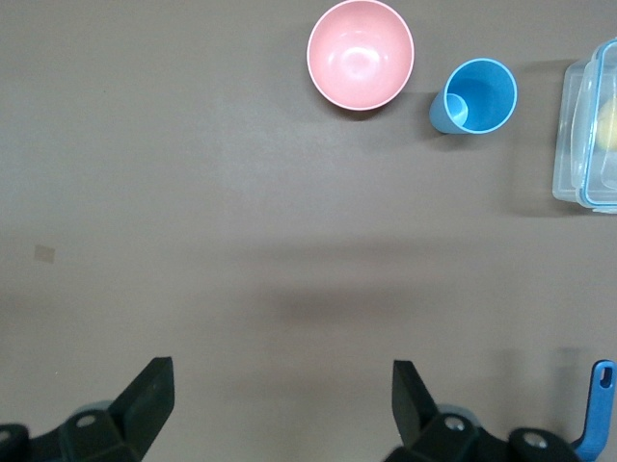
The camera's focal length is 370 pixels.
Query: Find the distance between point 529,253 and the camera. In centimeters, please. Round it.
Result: 55 cm
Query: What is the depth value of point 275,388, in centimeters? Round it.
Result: 58 cm
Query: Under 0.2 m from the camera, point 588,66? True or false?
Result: false
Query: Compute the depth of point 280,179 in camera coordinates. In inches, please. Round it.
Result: 21 in
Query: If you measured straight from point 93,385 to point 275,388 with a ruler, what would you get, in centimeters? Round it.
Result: 29 cm
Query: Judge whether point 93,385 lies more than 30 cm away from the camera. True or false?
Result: true
